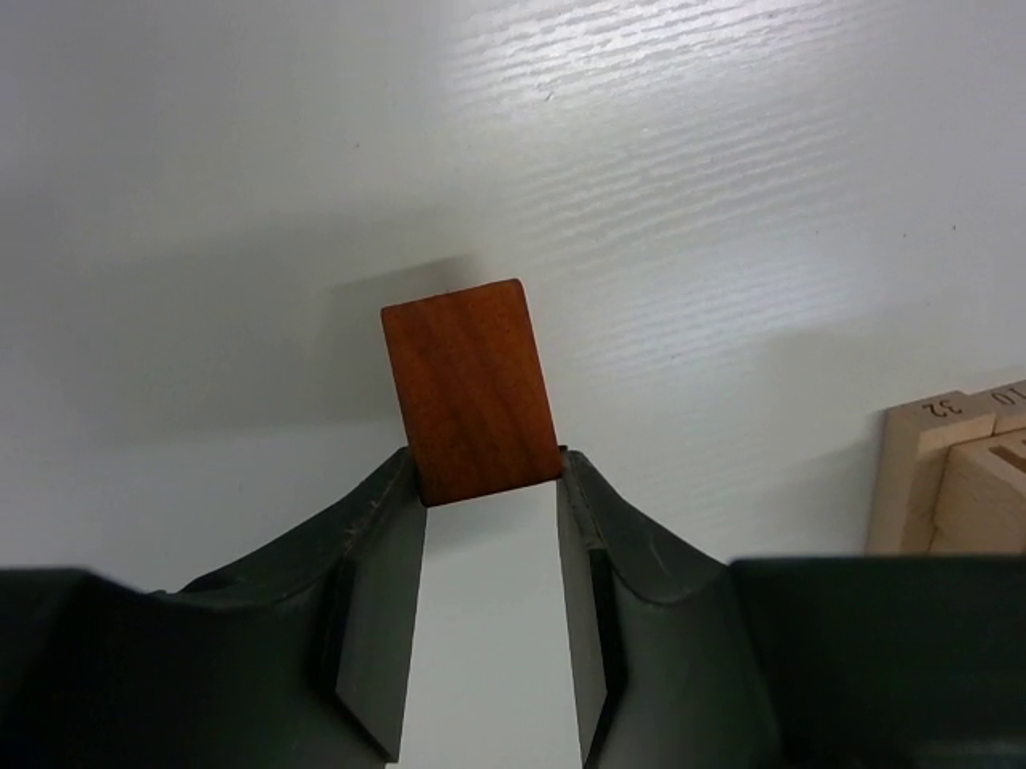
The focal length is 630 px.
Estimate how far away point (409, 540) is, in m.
0.12
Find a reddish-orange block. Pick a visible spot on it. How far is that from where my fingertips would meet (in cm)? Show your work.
Where the fingertips would meet: pixel (490, 463), depth ≈ 14.9 cm
Reddish-orange block: pixel (460, 348), depth ≈ 12.6 cm
Ahead = object depth − fingertip depth = 12.6 − 14.9 = -2.3 cm
Right of the fingertips ≈ -0.5 cm
Down from the fingertips ≈ -2.6 cm
Distance = √(ahead² + right² + down²) = √((-2.3)² + (-0.5)² + (-2.6)²) = 3.5 cm
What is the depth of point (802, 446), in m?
0.19
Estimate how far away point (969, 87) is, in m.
0.15
